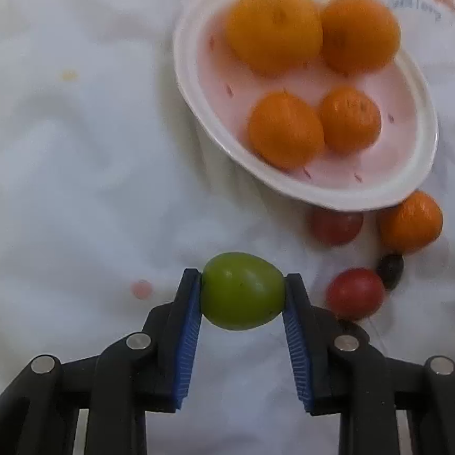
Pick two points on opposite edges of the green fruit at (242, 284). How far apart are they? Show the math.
Actual size: about 2.9 cm
Opposite edges: (242, 252), (242, 329)
Size in pixels = 329 - 252 = 77 px
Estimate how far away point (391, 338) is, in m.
0.178
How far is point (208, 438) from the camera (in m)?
0.130
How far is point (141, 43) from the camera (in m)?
0.184
